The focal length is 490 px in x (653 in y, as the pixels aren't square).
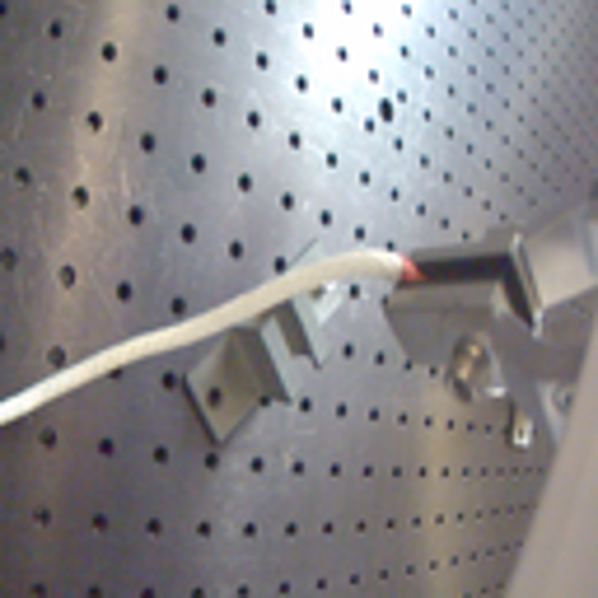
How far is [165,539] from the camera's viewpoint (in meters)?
0.204

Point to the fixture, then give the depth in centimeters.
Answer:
(259, 362), 21.5 centimeters

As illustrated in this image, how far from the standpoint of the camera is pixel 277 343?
8.16 inches

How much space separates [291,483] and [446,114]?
0.698 ft

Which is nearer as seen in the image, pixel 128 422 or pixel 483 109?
pixel 128 422

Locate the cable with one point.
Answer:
(207, 320)

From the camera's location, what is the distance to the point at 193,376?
21.0 centimetres

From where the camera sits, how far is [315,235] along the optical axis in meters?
0.254

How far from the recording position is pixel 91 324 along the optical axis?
0.613 ft

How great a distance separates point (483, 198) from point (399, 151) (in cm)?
9.4

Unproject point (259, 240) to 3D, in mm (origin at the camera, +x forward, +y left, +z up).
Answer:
(235, 21, 22)

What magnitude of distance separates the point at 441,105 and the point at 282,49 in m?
0.131

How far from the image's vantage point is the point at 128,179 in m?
0.196

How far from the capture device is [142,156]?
7.86 inches

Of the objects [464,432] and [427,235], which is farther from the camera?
[464,432]

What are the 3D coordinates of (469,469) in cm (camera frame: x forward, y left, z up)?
(33.9, -12.2, -9.2)

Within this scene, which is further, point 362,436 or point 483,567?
point 483,567

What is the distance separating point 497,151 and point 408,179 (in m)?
0.114

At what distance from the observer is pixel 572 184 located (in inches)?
17.85
